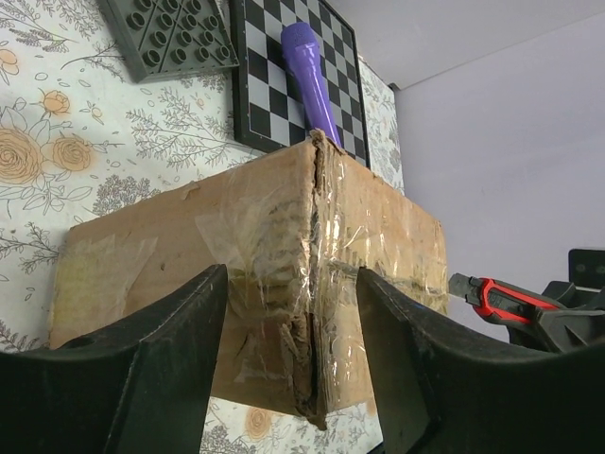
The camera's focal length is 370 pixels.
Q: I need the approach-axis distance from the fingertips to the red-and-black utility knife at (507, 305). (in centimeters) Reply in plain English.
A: The gripper's remaining advance to be level with the red-and-black utility knife at (507, 305) is 5.6 cm.
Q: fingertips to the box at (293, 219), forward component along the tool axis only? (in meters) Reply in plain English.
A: In the gripper's forward direction, the gap from the tips to the box at (293, 219) measures 0.008 m.
